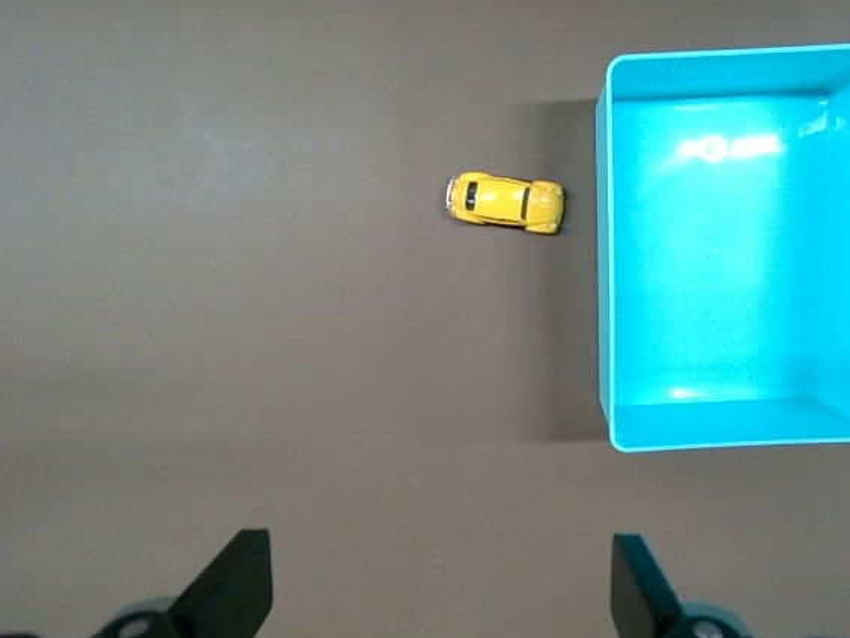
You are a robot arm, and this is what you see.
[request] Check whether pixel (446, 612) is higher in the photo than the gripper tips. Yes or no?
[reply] No.
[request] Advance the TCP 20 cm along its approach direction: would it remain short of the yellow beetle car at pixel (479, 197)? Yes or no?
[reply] Yes.
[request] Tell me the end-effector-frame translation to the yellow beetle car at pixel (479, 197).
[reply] Right: 0.9 cm, up: 14.1 cm, forward: 38.9 cm.
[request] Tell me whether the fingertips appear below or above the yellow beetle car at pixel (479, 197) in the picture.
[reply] Below.
